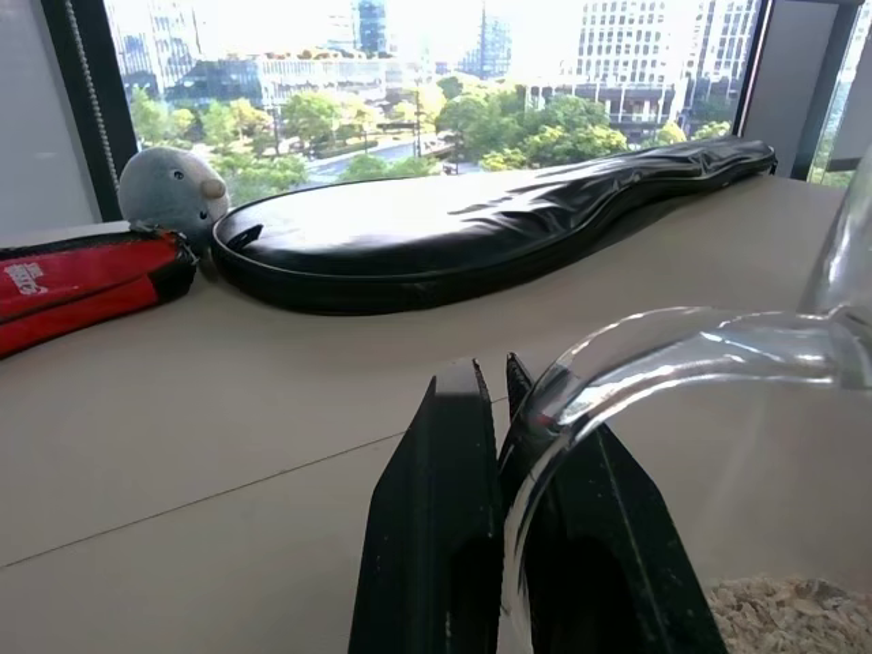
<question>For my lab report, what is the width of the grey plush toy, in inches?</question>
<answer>2.6 inches.</answer>
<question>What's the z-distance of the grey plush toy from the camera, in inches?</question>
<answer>13.2 inches.</answer>
